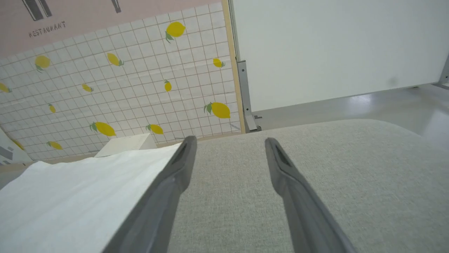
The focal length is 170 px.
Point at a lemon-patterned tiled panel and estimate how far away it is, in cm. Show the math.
Location: (122, 88)
Endpoints: (105, 29), (121, 136)
Span in the image = sqrt((121 - 105)**2 + (136 - 29)**2) = 108 px
Real span ~ 48.0 cm
Depth = focal length * real span / span in the image = 170 * 48.0 / 108 = 75.6 cm
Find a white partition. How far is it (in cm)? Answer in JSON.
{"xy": [333, 45], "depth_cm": 83.3}
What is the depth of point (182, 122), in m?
0.832
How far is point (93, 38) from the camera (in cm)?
64.5
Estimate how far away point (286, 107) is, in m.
1.011
